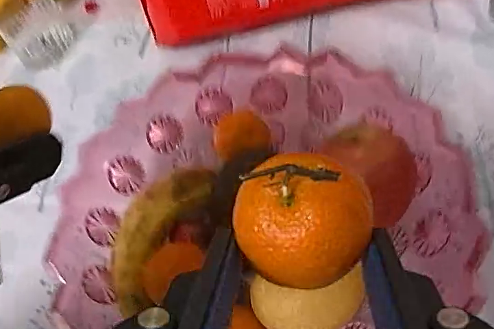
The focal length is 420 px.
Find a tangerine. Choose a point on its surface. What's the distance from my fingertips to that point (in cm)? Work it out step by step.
Where the fingertips would meet: at (304, 244), depth ≈ 12.9 cm
Tangerine: at (301, 221), depth ≈ 10.4 cm
Ahead = object depth - fingertip depth = 10.4 - 12.9 = -2.5 cm
Right of the fingertips ≈ -0.1 cm
Down from the fingertips ≈ -1.3 cm
Distance = sqrt(ahead^2 + right^2 + down^2) = sqrt((-2.5)^2 + (-0.1)^2 + (-1.3)^2) = 2.8 cm
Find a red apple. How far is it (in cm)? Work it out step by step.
Location: (369, 150)
Opposite edges: (346, 128), (407, 206)
Size in the image = sqrt((407 - 346)^2 + (206 - 128)^2) = 99 px
True size ≈ 6.0 cm
Distance from the camera = focal length * true size / size in the image = 420 * 6.0 / 99 = 25.5 cm
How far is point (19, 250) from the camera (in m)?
0.307
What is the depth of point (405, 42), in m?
0.395
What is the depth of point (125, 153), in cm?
29.2
